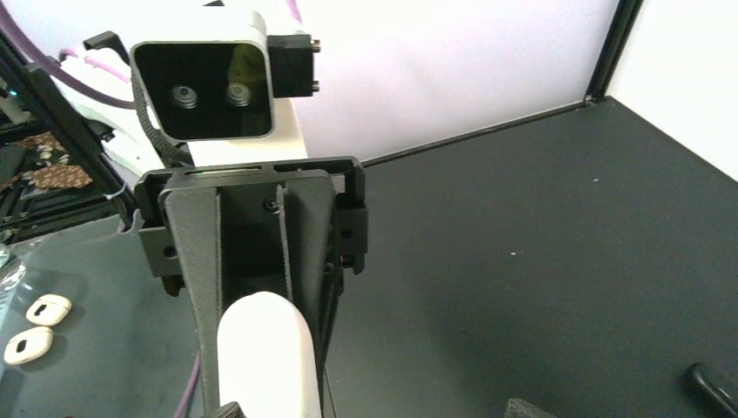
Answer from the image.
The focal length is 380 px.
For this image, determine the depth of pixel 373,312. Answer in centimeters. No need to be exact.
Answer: 52 centimeters
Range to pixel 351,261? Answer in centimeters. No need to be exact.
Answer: 20 centimeters
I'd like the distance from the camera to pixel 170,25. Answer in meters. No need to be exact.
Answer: 0.12 meters
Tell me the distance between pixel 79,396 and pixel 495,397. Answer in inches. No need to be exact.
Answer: 21 inches
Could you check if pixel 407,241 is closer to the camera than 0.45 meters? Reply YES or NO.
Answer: NO
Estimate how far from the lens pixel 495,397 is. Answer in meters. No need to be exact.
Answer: 0.43 meters
